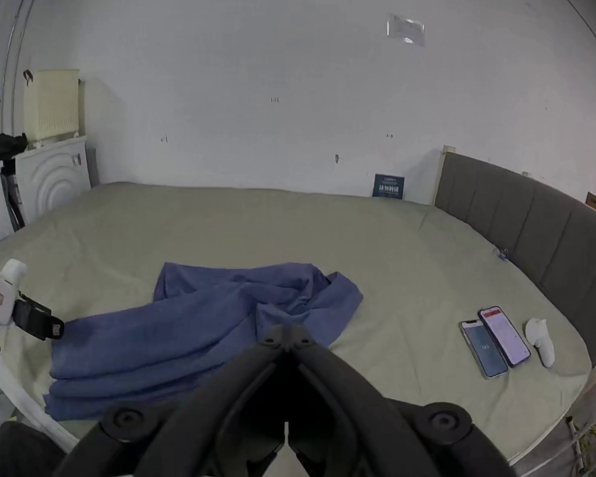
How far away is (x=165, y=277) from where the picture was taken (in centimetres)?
43.0

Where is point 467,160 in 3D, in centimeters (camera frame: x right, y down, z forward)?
(78.3, -34.5, 82.8)

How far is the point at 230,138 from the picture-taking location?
1.08 metres

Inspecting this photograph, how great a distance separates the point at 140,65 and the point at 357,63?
1.22m

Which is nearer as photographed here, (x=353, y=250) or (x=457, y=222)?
(x=353, y=250)

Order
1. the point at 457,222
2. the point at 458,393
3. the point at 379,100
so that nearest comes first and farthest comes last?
the point at 458,393
the point at 457,222
the point at 379,100

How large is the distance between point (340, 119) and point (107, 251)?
1.13 meters

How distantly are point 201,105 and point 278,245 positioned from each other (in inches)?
36.34

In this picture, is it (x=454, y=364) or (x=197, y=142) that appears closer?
(x=454, y=364)

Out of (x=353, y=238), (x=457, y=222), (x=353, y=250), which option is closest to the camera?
(x=353, y=250)

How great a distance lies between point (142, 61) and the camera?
0.84 m

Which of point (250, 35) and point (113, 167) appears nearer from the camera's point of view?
point (250, 35)

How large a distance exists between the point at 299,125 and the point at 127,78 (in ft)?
3.65

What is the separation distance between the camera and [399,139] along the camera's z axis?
1.07m

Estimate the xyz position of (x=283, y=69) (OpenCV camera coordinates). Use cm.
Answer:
(-6.4, -82.7, 92.2)

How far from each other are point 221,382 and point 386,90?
1.29 m

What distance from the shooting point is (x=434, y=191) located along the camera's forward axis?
1.18m

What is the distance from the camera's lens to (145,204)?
33.05 inches

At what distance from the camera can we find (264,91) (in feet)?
3.20

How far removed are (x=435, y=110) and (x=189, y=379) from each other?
1461mm

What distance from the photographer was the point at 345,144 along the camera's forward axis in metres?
1.10

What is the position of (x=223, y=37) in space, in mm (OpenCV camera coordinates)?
(-376, -1026, 825)

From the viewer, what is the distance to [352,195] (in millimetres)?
1141
